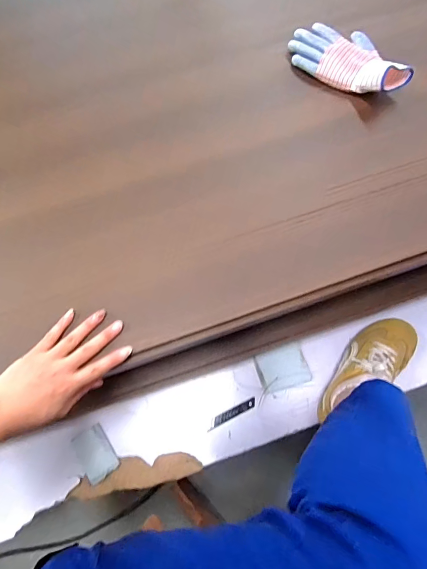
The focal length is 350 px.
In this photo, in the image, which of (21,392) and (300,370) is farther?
(300,370)

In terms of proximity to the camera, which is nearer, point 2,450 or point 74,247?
point 74,247

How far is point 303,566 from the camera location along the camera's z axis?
0.249 meters

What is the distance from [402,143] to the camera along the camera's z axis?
0.525 meters

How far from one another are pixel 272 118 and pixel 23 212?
1.359 ft

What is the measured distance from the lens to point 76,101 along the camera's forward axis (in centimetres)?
54.0

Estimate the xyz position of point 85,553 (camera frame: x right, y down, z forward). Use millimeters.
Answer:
(-134, 281, 366)

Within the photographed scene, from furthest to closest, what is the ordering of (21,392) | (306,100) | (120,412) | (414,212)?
(120,412) > (306,100) > (414,212) > (21,392)

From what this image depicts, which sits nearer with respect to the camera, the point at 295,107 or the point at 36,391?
the point at 36,391

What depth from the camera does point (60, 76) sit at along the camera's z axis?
545 millimetres

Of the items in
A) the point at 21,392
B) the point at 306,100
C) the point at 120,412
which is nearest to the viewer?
the point at 21,392

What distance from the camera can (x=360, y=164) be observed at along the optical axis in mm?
530

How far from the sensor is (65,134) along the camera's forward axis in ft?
1.755

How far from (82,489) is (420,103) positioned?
0.840 metres

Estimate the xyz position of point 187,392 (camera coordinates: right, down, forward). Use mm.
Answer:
(-49, 202, 656)

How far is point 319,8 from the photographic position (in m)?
0.659

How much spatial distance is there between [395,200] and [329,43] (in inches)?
11.36

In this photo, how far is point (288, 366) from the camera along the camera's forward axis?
2.148 ft

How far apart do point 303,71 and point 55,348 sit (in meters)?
0.569

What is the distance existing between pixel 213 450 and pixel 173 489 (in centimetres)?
20.4

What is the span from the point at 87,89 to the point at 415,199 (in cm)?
51.7

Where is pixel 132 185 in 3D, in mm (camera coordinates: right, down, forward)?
(-123, -150, 533)

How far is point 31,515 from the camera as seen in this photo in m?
0.602
